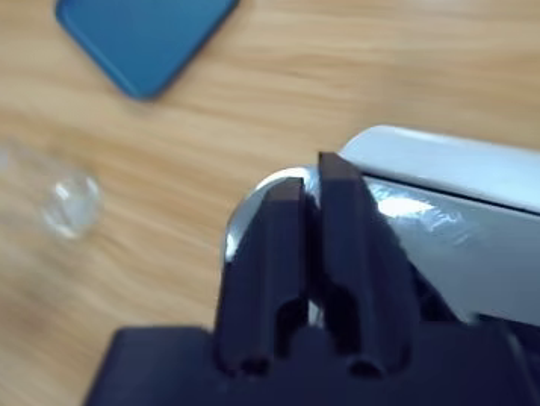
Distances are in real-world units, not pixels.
Let me check the distance from the point at (440, 64) to the point at (5, 331).
Answer:
478 millimeters
Looking at this photo, what's the depth of the point at (97, 249)?
Answer:
444 millimeters
From the camera's point of view, is the point at (209, 11) more than 240 millimeters away? Yes or no?
Answer:
yes
Which has the larger distance to the camera, the point at (5, 331) or the point at (300, 146)?
Answer:
the point at (5, 331)
Estimate the distance that separates the point at (239, 68) and the point at (209, 11).
Answer:
78 millimeters
